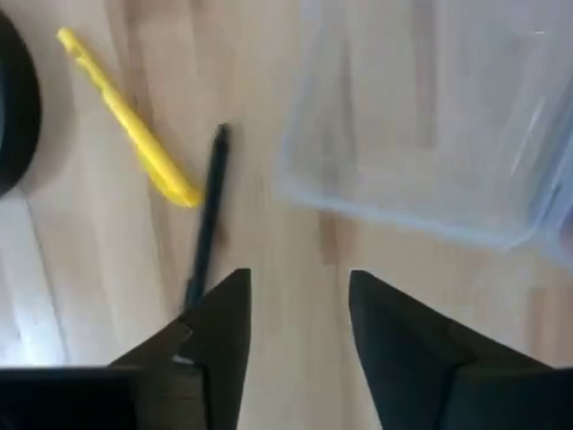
Measure the surface at (114, 40) to the yellow pencil near (129, 117), straight line. Round it. Say it as you would aloud.
five centimetres
Which has the larger depth value, the surface at (232, 120) or the surface at (146, 320)?
the surface at (146, 320)
Say the depth of the surface at (412, 80). Round it. Say it as you would aloud.
twenty-one centimetres
please estimate depth for the yellow pencil near (129, 117)
Round it. Say it as you would aloud.
twenty-four centimetres
